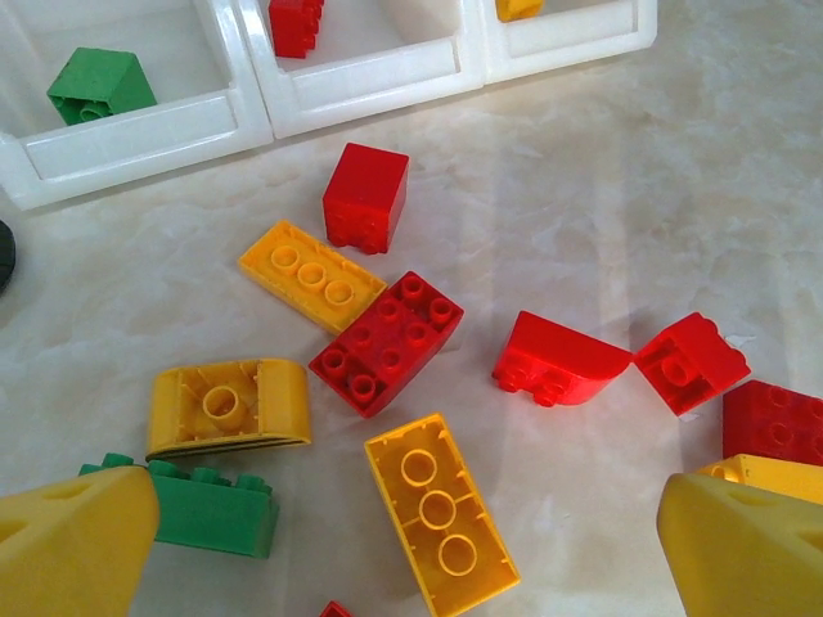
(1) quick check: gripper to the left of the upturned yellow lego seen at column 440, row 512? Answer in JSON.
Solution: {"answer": true}
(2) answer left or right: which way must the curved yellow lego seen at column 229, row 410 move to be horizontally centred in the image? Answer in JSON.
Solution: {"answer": "right"}
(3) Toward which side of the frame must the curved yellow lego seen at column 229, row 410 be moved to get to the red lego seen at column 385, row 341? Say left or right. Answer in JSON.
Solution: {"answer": "right"}
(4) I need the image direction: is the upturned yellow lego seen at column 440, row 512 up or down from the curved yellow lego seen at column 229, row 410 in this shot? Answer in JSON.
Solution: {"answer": "down"}
